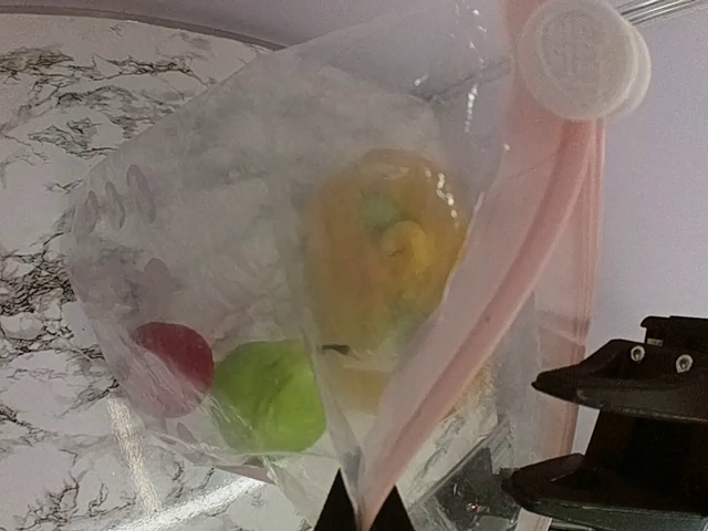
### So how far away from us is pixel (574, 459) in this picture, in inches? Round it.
About 4 in.

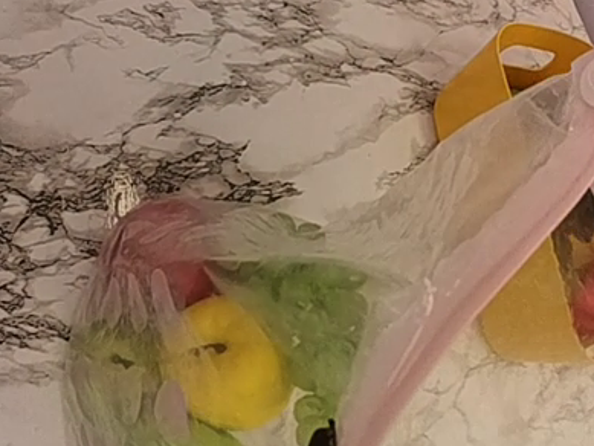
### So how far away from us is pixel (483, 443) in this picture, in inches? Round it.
About 16 in.

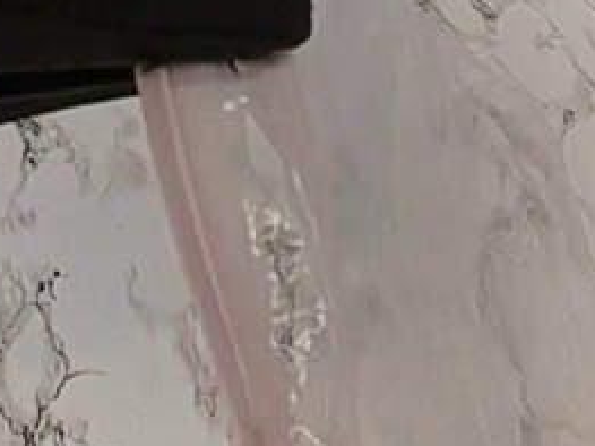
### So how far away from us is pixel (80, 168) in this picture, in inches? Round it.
About 16 in.

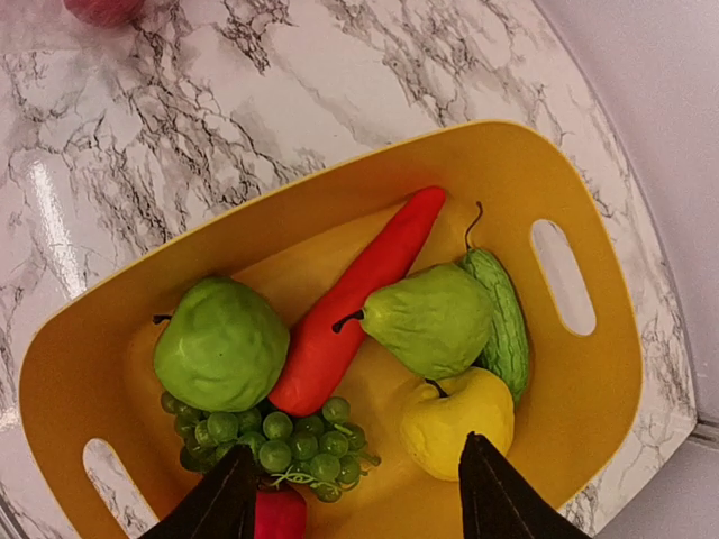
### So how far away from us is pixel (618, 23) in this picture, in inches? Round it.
About 11 in.

